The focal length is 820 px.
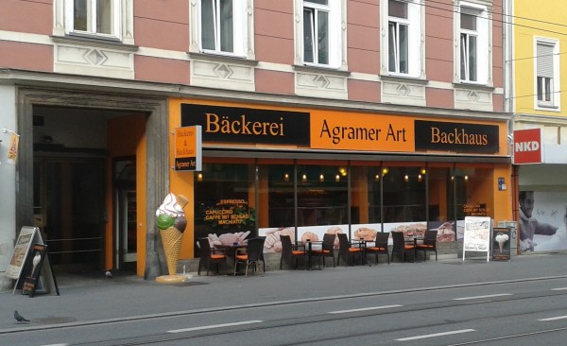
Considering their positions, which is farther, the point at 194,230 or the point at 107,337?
the point at 194,230

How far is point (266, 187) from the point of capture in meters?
20.5

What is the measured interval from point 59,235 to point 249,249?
5048mm

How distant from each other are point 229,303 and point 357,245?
27.4 ft

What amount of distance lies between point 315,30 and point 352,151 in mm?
3354

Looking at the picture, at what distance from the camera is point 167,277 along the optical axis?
17969mm

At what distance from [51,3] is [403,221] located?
458 inches

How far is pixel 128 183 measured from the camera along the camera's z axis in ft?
66.5

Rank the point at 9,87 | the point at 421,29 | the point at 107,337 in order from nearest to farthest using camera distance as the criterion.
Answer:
the point at 107,337 → the point at 9,87 → the point at 421,29

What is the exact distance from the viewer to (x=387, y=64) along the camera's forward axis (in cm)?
2295

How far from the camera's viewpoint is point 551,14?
27156 millimetres

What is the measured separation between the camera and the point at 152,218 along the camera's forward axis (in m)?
18.5

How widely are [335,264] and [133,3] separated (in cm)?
864

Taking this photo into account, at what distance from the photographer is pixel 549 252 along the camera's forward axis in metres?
27.3

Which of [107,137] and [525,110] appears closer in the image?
[107,137]

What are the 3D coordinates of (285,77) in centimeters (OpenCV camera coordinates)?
(6, -241, 2059)

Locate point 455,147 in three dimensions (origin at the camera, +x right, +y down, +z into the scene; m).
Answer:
(5.10, -0.77, 24.39)

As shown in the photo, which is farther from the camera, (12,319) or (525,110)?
(525,110)

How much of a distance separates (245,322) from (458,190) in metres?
14.1

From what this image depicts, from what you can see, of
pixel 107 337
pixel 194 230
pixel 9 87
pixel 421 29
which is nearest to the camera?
pixel 107 337

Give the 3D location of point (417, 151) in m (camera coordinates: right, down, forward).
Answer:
(3.84, -0.61, 23.56)

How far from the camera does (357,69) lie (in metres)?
22.2

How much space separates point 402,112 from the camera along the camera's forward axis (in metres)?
23.1
